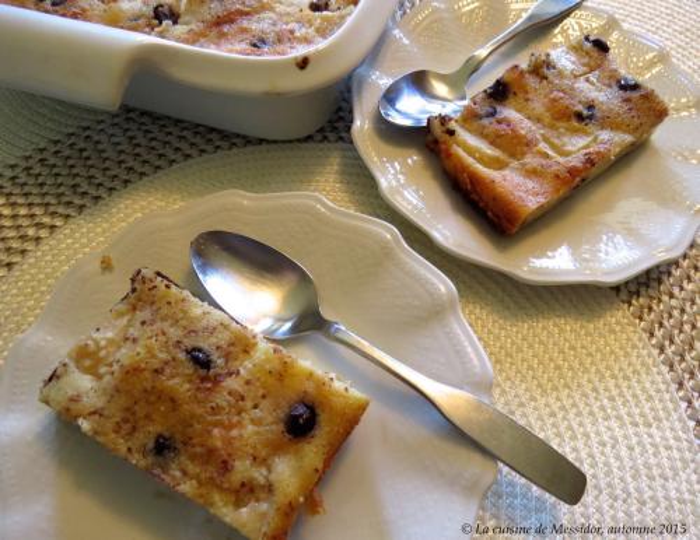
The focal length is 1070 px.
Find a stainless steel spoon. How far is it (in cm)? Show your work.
Pixel: (297, 312)
Edges: (193, 242), (583, 488)
Apparent size = sqrt((583 - 193)**2 + (488 - 242)**2) = 461 px
Real size ~ 16.5 cm
Depth = focal length * real size / apparent size = 1070 * 16.5 / 461 = 38.3 cm
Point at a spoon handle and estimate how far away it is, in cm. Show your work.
Pixel: (480, 423)
Edges: (329, 322), (584, 490)
Apparent size = sqrt((584 - 329)**2 + (490 - 322)**2) = 305 px
Real size ~ 10.0 cm
Depth = focal length * real size / apparent size = 1070 * 10.0 / 305 = 35.1 cm
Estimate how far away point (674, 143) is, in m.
0.443
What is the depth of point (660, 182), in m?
0.428
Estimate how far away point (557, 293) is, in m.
0.407
